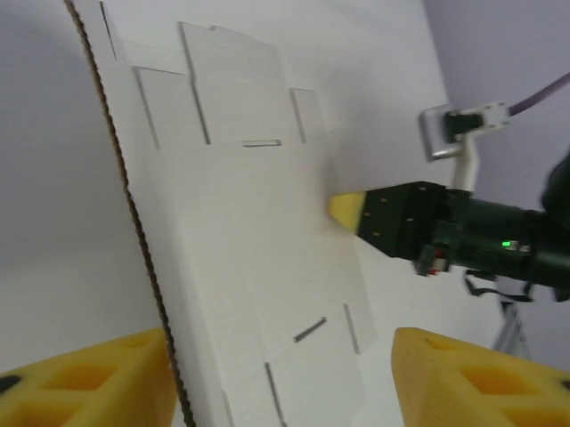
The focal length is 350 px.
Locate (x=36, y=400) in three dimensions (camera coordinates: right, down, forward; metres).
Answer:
(-0.041, 0.031, 0.058)

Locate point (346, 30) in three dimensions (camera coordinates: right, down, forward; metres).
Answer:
(0.072, -0.208, 0.394)

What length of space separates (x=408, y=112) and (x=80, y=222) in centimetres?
43.9

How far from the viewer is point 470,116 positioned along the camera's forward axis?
0.22 meters

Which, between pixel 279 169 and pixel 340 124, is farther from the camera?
pixel 340 124

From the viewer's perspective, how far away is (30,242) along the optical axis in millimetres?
155

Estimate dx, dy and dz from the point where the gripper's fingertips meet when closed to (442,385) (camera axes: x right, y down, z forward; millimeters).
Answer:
(28, -3, -29)

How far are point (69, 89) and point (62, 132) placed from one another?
0.02m

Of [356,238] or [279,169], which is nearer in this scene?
[279,169]

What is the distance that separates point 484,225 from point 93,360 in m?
0.23

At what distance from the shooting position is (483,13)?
1.958 ft

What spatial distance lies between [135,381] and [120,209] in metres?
0.14

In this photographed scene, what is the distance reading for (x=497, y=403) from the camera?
0.186 feet

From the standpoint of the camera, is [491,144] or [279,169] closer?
[279,169]

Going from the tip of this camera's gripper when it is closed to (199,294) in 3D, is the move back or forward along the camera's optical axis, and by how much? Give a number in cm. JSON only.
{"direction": "forward", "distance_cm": 11.6}

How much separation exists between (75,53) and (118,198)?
0.08 meters

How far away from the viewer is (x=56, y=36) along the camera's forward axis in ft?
0.58

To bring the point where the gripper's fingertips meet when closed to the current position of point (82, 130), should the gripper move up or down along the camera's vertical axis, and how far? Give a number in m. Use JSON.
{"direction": "up", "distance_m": 0.077}

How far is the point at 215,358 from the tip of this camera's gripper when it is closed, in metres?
0.13

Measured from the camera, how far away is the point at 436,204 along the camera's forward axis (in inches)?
9.12

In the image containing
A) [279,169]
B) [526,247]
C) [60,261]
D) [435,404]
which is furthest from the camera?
[279,169]

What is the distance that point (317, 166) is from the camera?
0.31m

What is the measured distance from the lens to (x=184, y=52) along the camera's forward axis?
231mm

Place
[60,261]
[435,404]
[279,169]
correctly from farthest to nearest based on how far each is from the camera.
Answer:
1. [279,169]
2. [60,261]
3. [435,404]

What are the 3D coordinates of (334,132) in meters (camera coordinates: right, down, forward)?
(0.051, -0.080, 0.344)

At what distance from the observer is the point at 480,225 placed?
0.752 feet

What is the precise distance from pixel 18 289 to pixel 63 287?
17mm
